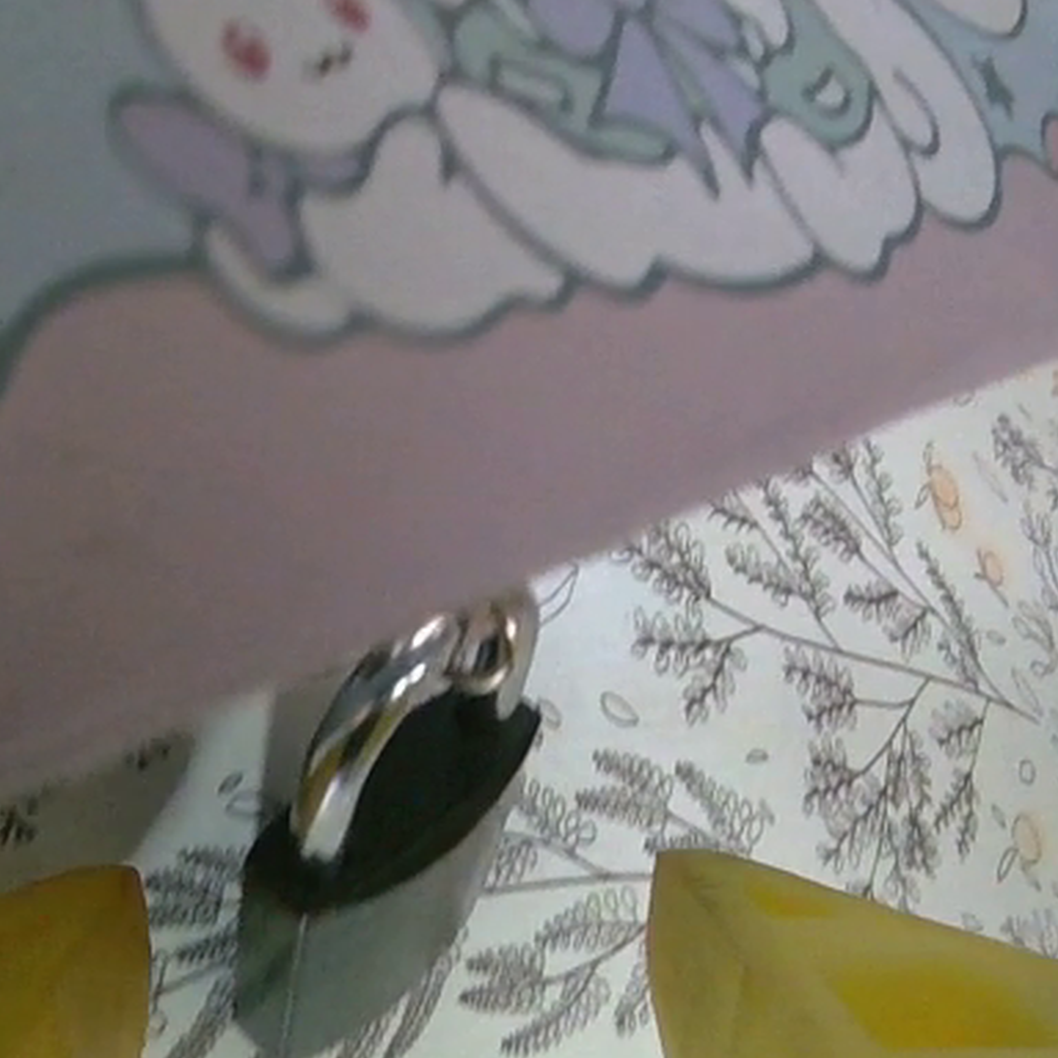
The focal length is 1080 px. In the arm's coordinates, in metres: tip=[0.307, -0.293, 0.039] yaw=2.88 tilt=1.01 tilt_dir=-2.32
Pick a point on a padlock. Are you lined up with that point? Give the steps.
Padlock: pixel (411, 781)
Going straight down, the gripper lands at: (399, 912)
Gap right in the picture ≈ -0.003 m
Gap up in the picture ≈ 0.011 m
Picture right, in the arm's axes = (cos(yaw), sin(yaw)) = (cos(2.88), sin(2.88)) = (-0.966, 0.259)
Picture up, in the arm's axes = (-sin(yaw), cos(yaw)) = (-0.259, -0.966)
Move = gap right × picture right + gap up × picture up = -0.003 × (-0.966, 0.259) + 0.011 × (-0.259, -0.966) = (0.000, -0.011) m
Target = tip + move = (0.307, -0.293) + (0.000, -0.011) = (0.307, -0.304) m
Distance to move = √(0.000² + (-0.011)²) = 0.011 m
Lined up (within 0.02 m)? 0.011 < 0.02, so yes
